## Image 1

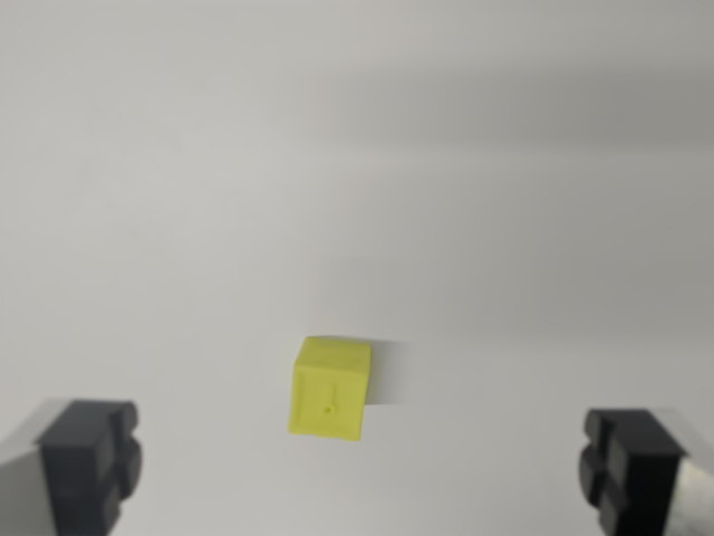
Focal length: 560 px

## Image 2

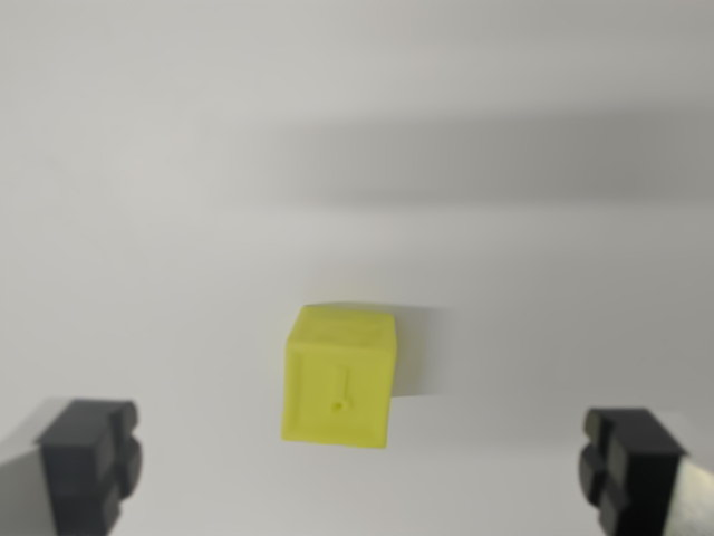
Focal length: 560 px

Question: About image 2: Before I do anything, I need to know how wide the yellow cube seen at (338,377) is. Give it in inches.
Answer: The real-world width of the yellow cube seen at (338,377) is close to 2.1in.

